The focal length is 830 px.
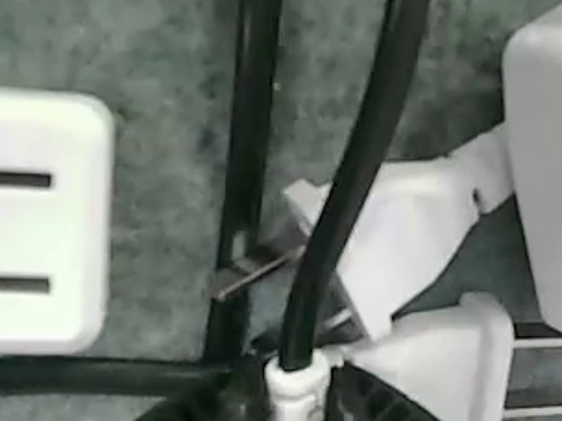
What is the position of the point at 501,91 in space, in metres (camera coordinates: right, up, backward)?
(0.034, 0.018, -0.126)

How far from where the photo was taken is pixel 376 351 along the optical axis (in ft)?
0.402

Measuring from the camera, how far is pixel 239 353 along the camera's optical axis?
0.409ft

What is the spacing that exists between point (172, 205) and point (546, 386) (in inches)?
2.82

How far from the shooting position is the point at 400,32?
92 mm

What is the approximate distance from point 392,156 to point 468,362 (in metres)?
0.034

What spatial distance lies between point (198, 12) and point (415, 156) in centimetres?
3.8

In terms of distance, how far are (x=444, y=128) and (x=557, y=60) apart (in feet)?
0.089

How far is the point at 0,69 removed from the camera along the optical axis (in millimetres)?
112

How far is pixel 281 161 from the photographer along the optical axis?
12.2 cm

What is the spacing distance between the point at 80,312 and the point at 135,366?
0.026m

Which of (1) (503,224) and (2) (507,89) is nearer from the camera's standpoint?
(2) (507,89)

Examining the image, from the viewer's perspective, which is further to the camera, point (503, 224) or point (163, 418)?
point (503, 224)

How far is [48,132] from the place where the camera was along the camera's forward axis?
0.095m

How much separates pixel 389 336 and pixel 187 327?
30 millimetres

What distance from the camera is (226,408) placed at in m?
0.109

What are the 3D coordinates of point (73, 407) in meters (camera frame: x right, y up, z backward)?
(-0.031, -0.029, -0.124)

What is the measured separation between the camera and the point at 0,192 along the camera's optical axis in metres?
0.095

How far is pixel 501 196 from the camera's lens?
4.74 inches

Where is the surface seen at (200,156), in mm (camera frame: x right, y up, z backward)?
(-11, 8, -120)
